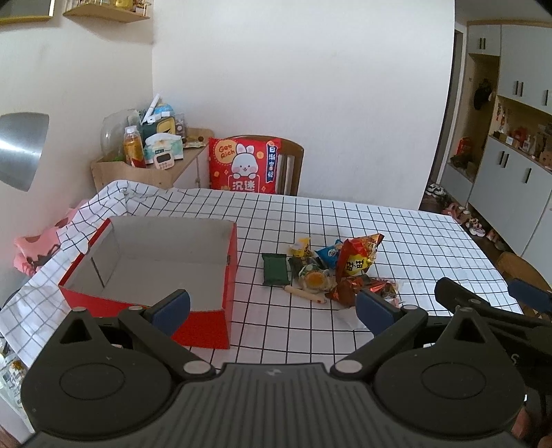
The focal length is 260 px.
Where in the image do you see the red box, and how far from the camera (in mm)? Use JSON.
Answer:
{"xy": [226, 293], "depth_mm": 339}

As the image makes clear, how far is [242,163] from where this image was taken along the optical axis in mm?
1194

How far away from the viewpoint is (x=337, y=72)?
3.485 ft

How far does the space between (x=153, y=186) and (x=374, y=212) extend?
0.709 meters

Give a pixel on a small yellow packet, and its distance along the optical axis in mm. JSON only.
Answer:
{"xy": [301, 245], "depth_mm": 542}

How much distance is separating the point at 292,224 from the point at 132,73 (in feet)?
3.275

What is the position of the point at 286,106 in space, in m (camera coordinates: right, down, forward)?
(0.068, -0.616, 1.180)

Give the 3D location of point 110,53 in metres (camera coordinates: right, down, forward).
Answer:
(-0.640, -0.693, 0.680)

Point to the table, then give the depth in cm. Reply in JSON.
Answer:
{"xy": [345, 214], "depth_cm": 72.5}

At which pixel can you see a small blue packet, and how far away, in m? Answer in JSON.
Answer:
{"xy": [329, 256], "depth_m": 0.522}

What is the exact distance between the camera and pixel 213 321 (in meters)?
0.322

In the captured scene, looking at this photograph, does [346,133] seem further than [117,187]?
Yes

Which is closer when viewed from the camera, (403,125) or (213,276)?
(213,276)

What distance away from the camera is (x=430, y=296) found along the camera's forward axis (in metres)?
0.467

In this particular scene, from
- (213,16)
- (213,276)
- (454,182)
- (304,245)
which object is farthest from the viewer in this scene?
(454,182)

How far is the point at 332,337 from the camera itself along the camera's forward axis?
0.395 meters

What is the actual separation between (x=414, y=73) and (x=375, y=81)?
0.796 feet

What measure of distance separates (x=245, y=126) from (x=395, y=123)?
2.611 ft

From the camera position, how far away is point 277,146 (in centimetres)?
122.9

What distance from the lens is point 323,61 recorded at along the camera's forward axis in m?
1.035

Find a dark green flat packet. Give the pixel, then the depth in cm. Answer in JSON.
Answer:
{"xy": [275, 270], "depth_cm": 51.2}

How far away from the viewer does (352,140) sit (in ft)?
4.128
